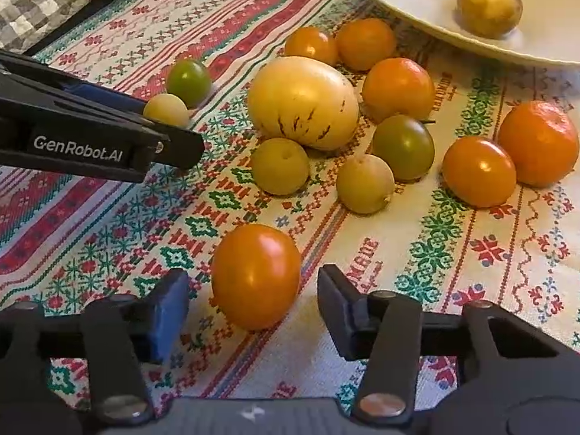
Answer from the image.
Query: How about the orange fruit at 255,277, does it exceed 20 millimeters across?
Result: yes
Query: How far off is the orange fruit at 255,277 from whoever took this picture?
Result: 15 centimeters, roughly.
